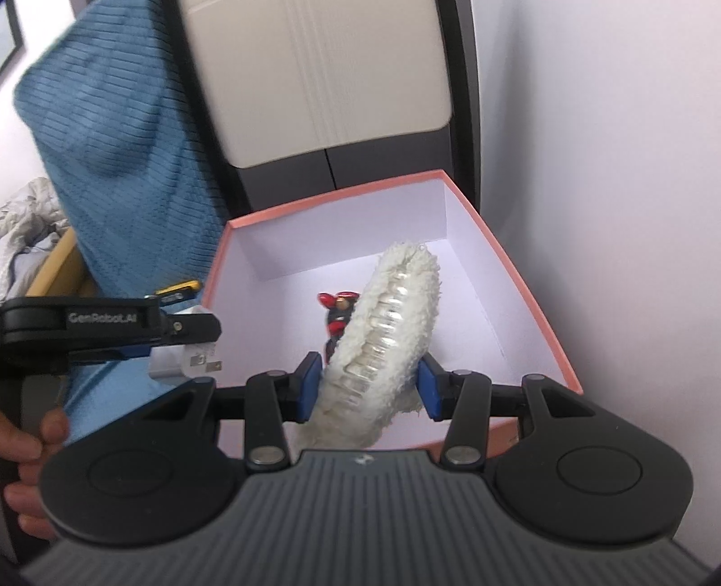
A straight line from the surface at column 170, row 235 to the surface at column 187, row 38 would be 11 inches long.
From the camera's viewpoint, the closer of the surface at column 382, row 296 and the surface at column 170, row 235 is the surface at column 382, row 296.
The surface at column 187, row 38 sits 10 inches from the camera.
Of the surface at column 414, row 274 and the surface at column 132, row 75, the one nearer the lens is the surface at column 414, row 274.
